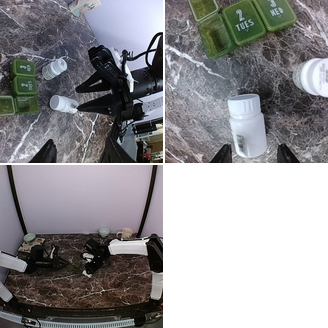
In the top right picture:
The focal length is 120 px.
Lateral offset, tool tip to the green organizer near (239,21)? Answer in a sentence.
The off-center distance of the green organizer near (239,21) from the gripper centerline is 1.3 cm left.
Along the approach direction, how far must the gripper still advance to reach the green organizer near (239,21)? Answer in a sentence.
For the fingertips to be even with the green organizer near (239,21), the arm must advance 4.8 cm.
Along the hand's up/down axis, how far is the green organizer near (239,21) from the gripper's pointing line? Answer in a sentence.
In the tool frame, the up-or-down offset from the tool line to the green organizer near (239,21) is 9.6 cm up.
